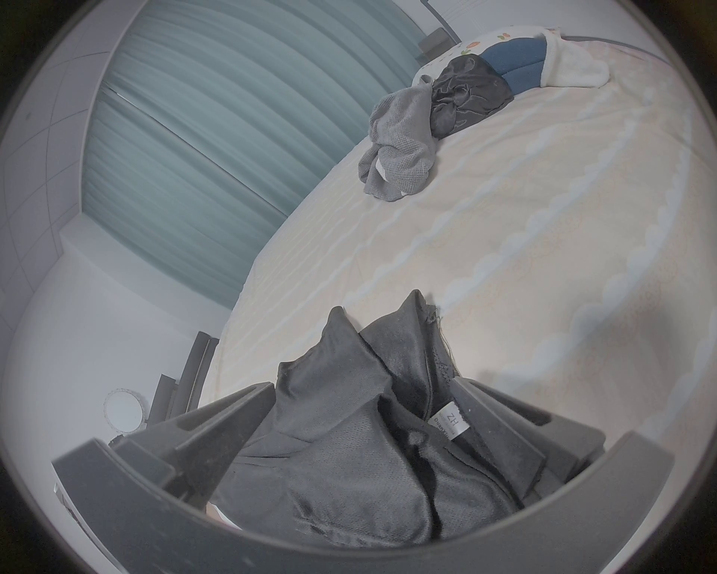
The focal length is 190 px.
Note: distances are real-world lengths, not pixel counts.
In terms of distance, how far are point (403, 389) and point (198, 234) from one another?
2178mm

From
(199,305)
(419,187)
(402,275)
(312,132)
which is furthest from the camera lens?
(199,305)

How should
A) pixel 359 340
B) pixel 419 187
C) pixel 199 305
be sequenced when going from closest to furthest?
1. pixel 359 340
2. pixel 419 187
3. pixel 199 305

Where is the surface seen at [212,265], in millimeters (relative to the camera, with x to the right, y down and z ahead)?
(-1569, -242, 1772)

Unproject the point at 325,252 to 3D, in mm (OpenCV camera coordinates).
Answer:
(-65, -69, 374)

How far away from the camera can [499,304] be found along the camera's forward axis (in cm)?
11.5

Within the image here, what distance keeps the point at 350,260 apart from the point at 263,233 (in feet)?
5.34

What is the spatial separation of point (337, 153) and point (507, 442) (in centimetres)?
155.0

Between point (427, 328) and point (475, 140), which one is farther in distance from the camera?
point (475, 140)

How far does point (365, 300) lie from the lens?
216 millimetres

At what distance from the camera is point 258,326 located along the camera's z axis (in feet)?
1.52

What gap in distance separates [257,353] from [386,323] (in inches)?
13.71

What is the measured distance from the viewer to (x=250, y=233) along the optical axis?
1.58 m

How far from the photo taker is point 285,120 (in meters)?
1.01

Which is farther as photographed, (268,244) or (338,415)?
(268,244)

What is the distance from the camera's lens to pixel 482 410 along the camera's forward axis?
6.0cm

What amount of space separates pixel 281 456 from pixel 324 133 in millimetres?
1564

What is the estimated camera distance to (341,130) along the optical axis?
43.22 inches

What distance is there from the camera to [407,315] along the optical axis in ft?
0.48

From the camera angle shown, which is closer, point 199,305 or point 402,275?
point 402,275

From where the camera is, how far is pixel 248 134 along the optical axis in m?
1.03

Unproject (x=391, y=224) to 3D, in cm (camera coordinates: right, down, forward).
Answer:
(4.5, -8.6, 25.4)

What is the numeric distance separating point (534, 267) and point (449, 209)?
0.371ft
